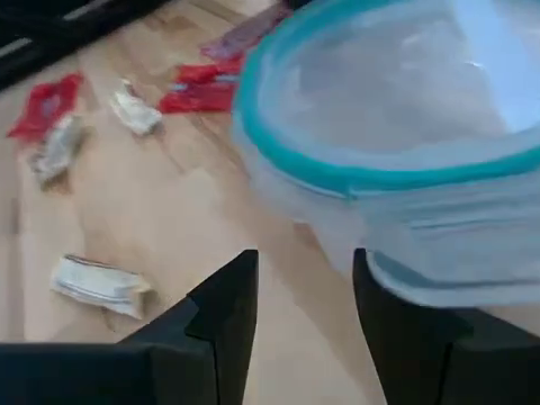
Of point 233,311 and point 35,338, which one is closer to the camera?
point 233,311

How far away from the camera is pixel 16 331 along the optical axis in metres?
0.20

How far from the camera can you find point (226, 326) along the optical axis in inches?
2.52

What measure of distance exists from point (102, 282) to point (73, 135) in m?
0.18

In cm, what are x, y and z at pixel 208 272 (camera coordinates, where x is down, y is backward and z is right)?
(3.7, -19.1, -3.2)

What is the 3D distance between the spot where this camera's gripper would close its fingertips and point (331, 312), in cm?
5.9

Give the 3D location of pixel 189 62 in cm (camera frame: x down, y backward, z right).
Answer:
(-13.5, -35.2, -7.7)

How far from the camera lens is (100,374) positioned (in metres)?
0.04

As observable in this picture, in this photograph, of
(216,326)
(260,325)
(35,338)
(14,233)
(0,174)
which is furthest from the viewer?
(0,174)

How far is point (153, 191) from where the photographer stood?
0.25 metres

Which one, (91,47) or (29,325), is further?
(91,47)

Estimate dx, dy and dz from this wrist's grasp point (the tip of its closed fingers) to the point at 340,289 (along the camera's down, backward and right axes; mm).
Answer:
(20, -54, 20)

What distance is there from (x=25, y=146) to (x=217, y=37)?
213mm

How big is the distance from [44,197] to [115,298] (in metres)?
0.15

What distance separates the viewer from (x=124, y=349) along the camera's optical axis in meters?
0.04

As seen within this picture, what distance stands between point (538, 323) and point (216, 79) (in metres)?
0.27

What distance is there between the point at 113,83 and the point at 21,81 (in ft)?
0.58

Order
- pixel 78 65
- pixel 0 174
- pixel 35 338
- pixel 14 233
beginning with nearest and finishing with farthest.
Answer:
pixel 35 338 < pixel 14 233 < pixel 0 174 < pixel 78 65

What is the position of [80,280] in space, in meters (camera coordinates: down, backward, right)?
(0.042, -0.195, -0.101)

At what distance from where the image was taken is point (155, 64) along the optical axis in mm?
374

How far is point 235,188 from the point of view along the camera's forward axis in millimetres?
226

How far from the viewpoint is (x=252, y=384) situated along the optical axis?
14.9 centimetres

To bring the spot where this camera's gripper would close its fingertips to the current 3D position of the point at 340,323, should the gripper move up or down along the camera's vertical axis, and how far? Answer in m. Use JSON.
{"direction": "down", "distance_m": 0.032}

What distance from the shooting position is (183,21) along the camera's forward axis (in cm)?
42.7

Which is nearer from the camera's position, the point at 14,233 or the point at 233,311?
the point at 233,311

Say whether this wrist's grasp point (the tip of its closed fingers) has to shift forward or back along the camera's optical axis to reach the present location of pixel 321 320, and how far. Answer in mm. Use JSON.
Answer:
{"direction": "forward", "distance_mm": 48}

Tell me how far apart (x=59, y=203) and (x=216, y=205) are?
0.14 metres
